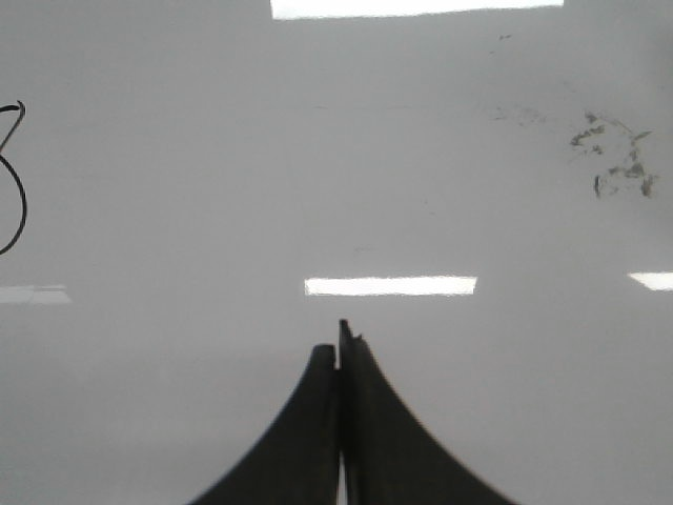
the board near (420, 158) depth (from camera) (m) = 0.346
depth reading for pixel (427, 458) (m) = 0.071
distance camera to pixel (118, 65) (m) = 0.365
measured depth of pixel (647, 470) (m) = 0.311
